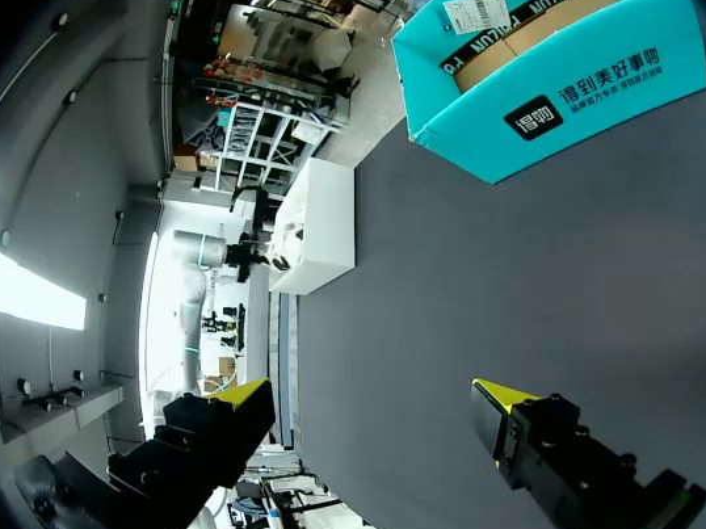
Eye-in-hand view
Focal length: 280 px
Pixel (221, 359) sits 400.4cm from the camera.
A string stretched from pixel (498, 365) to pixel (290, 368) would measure 96.6cm.
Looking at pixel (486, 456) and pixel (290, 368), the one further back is pixel (290, 368).
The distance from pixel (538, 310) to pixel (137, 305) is 534.7cm.
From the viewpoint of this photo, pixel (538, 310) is 27.1cm away.
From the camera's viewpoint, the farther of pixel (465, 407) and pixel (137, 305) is pixel (137, 305).
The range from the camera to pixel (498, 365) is 30.6cm.
